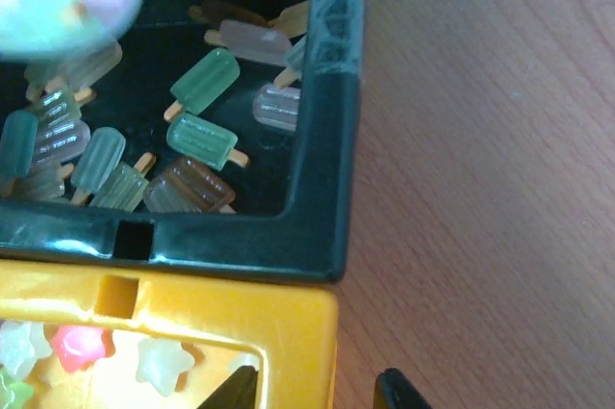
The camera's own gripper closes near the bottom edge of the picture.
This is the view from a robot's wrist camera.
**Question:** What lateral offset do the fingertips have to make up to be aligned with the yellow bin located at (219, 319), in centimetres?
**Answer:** 1.6 centimetres to the left

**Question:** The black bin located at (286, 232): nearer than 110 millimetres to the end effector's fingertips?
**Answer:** Yep

